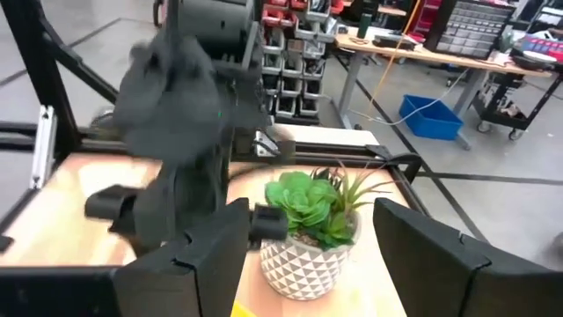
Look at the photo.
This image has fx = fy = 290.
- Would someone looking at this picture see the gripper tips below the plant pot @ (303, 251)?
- no
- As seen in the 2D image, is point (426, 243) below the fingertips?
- yes
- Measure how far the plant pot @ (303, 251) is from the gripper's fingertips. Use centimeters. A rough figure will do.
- 25 cm
